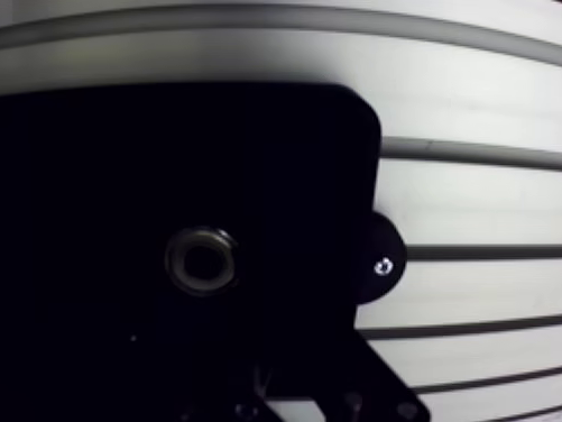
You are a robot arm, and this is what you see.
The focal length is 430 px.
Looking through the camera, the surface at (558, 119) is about 16.4 centimeters away.
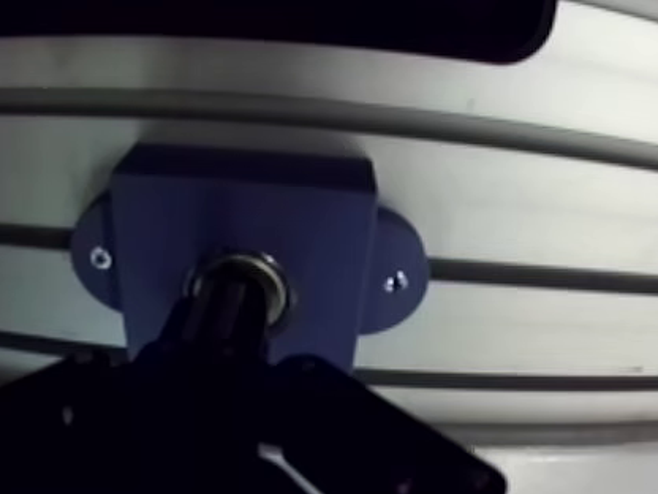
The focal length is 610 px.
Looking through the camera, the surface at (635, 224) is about 19.5 centimeters away.
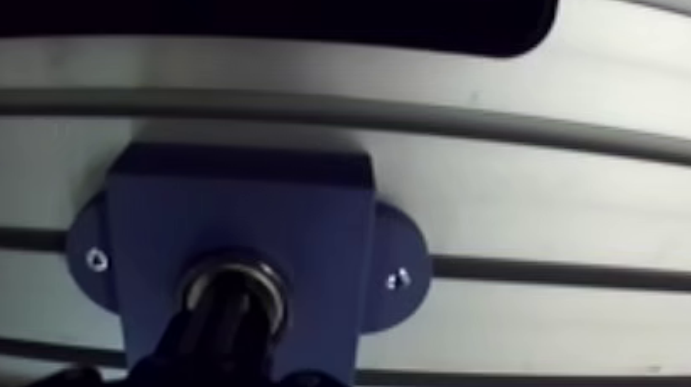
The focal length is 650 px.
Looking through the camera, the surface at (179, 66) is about 18.4 centimeters away.
